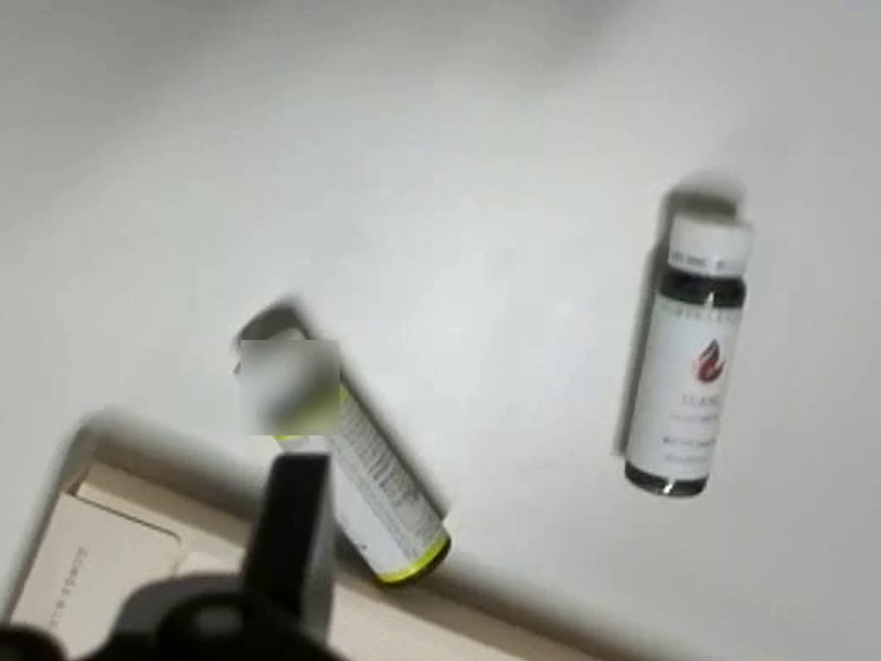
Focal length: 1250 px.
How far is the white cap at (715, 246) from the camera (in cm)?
33.5
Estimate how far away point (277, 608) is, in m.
0.123
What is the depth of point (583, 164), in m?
0.344
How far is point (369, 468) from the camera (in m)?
0.343
